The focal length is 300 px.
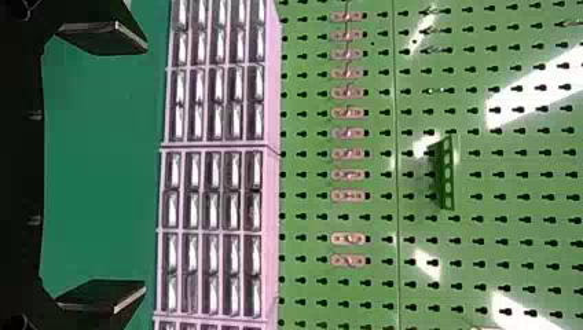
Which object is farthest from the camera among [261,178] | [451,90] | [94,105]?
[451,90]

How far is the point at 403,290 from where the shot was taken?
26.36 inches

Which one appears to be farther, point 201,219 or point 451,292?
point 451,292

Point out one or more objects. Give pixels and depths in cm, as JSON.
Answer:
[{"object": "small green bracket", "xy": [448, 172], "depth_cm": 65.2}]

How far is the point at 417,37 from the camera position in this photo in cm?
71.9

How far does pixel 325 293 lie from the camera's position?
0.690 meters

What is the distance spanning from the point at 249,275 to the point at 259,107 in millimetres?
324

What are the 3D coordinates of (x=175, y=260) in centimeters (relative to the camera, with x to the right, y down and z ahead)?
(-23.1, 18.2, 58.1)

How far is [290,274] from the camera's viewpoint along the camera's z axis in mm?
704

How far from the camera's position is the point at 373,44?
2.397ft

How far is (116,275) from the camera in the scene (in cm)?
47.9

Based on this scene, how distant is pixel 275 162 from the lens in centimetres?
67.3

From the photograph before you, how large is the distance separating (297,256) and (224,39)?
1.679ft

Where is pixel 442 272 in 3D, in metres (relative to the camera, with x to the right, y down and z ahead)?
(0.335, 0.237, 0.663)

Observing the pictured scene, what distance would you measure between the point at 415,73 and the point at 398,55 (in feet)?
0.203

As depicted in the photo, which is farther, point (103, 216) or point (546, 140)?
point (546, 140)

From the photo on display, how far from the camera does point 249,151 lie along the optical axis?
582 millimetres

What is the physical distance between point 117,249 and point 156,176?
6.34 inches
